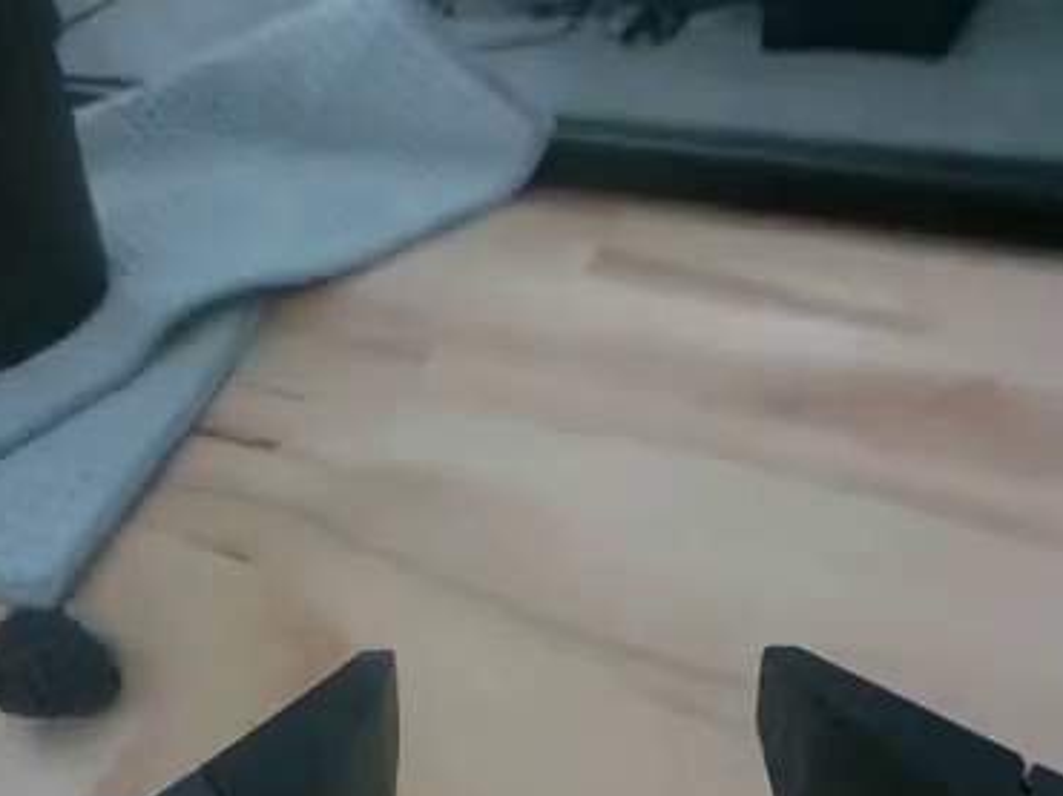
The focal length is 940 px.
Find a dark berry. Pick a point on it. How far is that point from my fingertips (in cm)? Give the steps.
Where the fingertips would meet: at (581, 683), depth ≈ 10.9 cm
Dark berry: at (53, 662), depth ≈ 18.6 cm
Forward = object depth − fingertip depth = 18.6 − 10.9 = 7.7 cm
Right of the fingertips ≈ -9.8 cm
Down from the fingertips ≈ 0.9 cm
Distance = √(forward² + right² + down²) = √(7.7² + (-9.8)² + 0.9²) = 12.5 cm
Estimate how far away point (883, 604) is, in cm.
19.2
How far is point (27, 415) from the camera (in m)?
0.263
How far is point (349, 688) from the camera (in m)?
0.093
